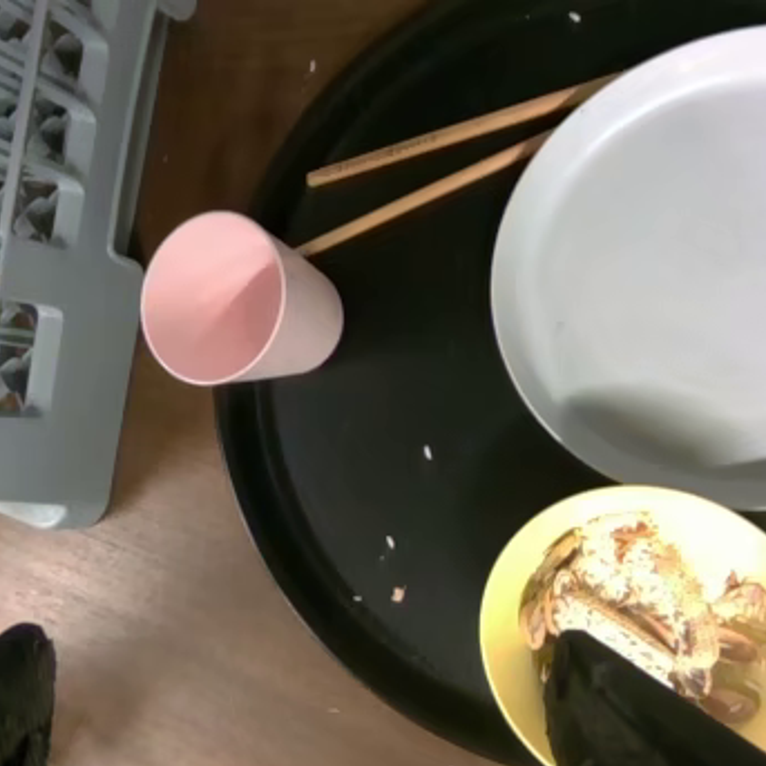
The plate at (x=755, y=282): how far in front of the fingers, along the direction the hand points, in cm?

about 21.5 cm

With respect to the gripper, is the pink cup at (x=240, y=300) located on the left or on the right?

left

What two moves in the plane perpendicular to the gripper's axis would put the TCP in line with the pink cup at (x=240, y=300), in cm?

2.9 cm to the left and 3.4 cm down

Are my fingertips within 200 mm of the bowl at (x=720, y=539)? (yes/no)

no

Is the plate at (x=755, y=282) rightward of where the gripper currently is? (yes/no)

yes

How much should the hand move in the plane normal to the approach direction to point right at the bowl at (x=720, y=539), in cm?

16.2 cm to the right and 9.2 cm down

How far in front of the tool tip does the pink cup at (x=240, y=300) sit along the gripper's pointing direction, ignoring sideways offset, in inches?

about 11.0 in

